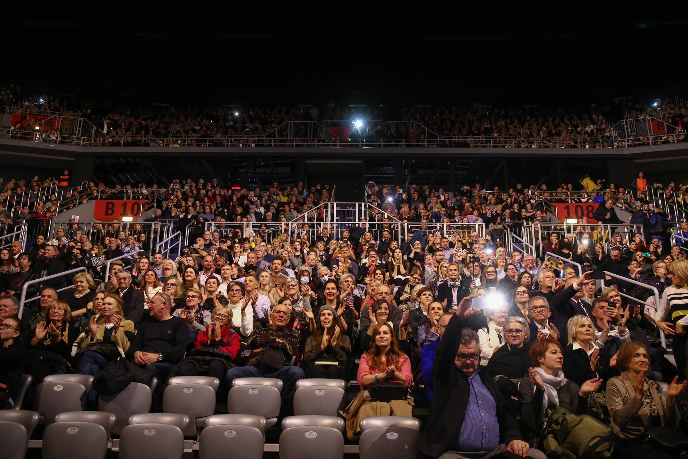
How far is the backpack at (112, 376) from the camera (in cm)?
391.4
